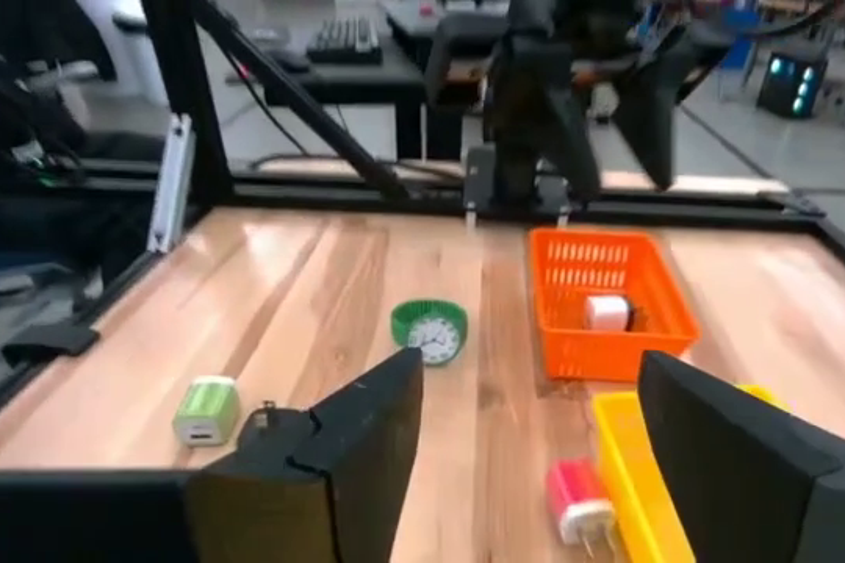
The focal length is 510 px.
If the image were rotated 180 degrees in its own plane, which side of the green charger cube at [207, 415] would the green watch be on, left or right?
Left.
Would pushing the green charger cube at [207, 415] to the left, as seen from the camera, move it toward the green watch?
No.
